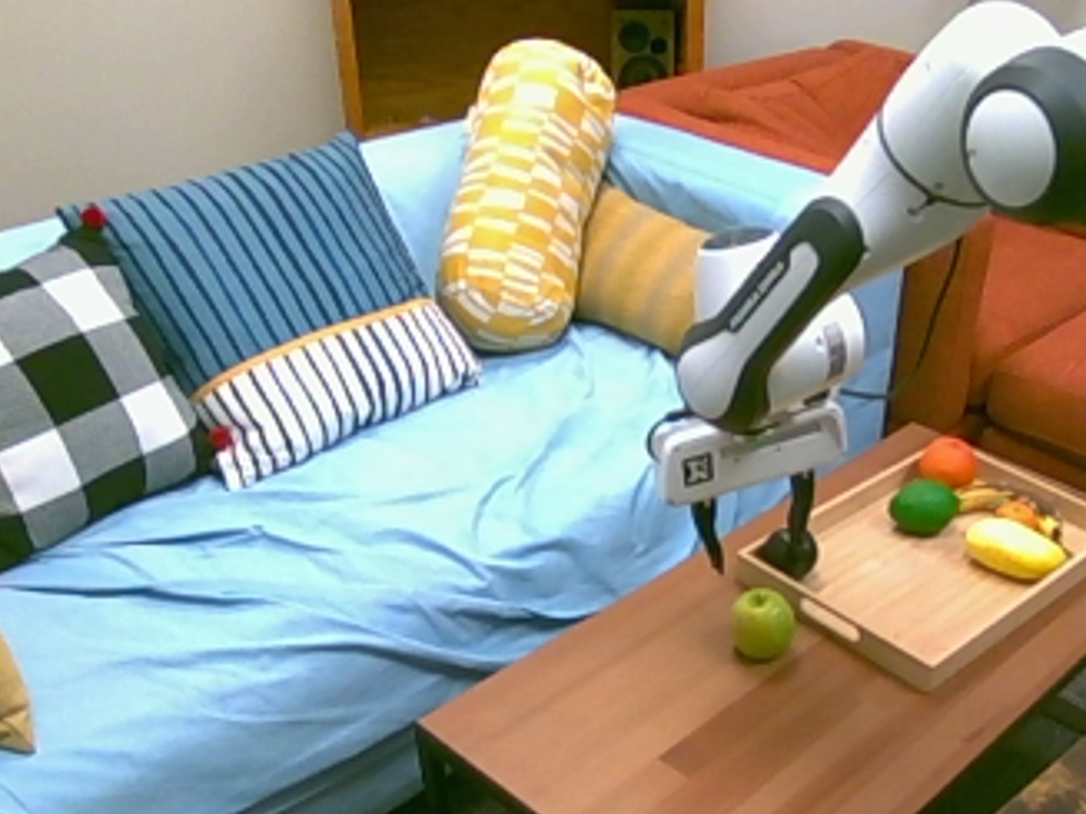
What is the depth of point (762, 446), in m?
1.310
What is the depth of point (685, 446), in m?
1.274
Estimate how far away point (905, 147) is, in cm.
93.1
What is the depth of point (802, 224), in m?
0.993
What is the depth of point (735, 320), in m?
1.071
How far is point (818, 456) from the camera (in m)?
1.338
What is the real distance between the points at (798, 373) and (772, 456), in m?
0.196
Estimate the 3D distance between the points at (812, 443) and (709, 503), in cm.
11.9
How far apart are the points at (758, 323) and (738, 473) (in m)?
0.276
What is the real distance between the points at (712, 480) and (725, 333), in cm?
24.3
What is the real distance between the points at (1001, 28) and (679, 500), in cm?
56.2
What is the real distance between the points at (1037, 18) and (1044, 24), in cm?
0.6
